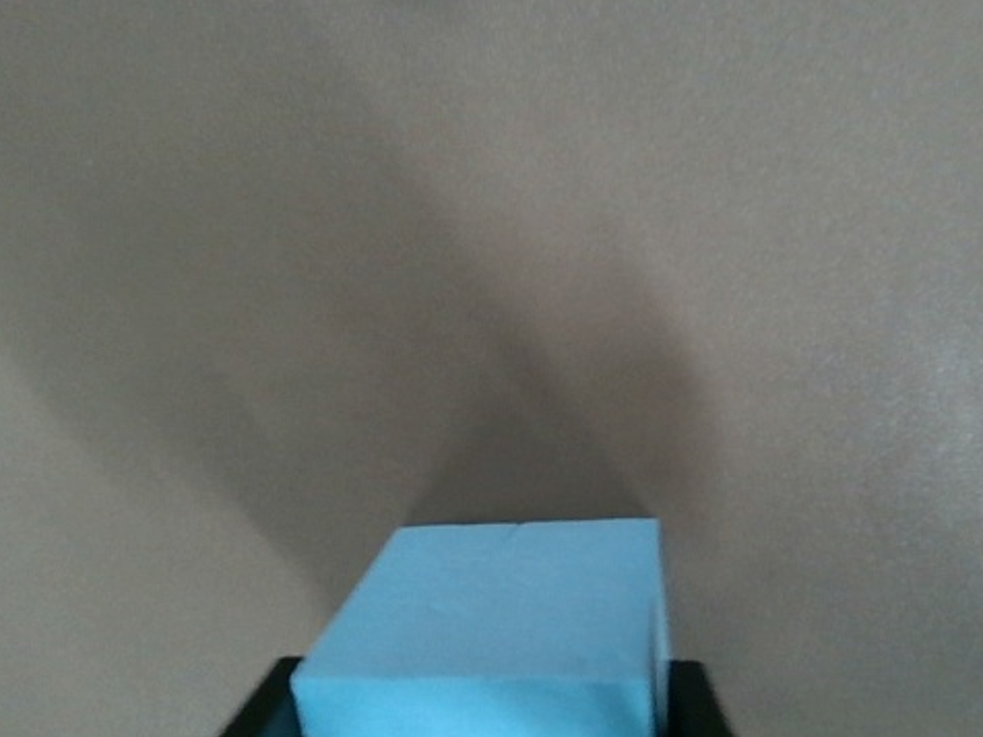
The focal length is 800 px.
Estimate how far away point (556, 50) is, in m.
0.151
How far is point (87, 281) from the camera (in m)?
0.180
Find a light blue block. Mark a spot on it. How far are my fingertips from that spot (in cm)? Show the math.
Where the fingertips would meet: at (489, 722), depth ≈ 16.4 cm
Light blue block: at (480, 694), depth ≈ 12.4 cm
Ahead = object depth - fingertip depth = 12.4 - 16.4 = -4.0 cm
Right of the fingertips ≈ 0.1 cm
Down from the fingertips ≈ -2.0 cm
Distance = √(ahead² + right² + down²) = √((-4.0)² + 0.1² + (-2.0)²) = 4.5 cm
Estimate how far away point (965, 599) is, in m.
0.173
